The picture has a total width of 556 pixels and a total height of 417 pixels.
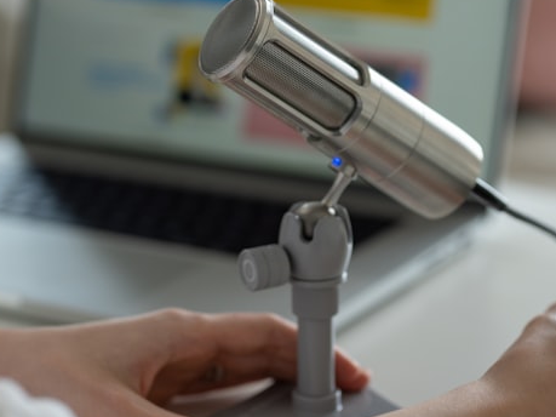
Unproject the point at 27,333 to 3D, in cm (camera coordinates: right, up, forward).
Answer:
(-13, -7, 63)

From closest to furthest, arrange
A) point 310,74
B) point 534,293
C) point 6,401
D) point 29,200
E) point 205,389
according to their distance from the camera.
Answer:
point 6,401 < point 310,74 < point 205,389 < point 534,293 < point 29,200

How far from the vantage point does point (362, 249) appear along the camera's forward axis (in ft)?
2.79

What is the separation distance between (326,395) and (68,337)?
137 mm

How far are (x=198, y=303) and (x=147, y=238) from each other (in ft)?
0.48

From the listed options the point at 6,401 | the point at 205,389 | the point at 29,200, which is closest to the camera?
the point at 6,401

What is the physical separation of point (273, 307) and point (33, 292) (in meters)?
0.16

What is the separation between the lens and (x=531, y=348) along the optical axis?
22.6 inches

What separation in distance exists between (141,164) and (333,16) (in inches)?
8.7

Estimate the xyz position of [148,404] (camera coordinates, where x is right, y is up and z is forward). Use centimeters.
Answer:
(-6, -10, 58)

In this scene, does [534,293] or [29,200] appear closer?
[534,293]

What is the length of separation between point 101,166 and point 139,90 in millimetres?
77

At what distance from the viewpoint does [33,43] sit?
112 cm

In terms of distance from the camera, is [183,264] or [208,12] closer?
[183,264]

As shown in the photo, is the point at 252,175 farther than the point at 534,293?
Yes

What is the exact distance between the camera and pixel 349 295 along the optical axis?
2.50ft

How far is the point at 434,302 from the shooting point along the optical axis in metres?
0.79

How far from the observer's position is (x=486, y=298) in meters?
0.80

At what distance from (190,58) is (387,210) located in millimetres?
240

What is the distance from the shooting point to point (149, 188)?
1.03 metres

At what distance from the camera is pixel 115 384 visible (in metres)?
0.59

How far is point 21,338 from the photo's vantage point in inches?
24.5

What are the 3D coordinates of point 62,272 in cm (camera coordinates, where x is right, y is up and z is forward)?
(-15, -4, 83)
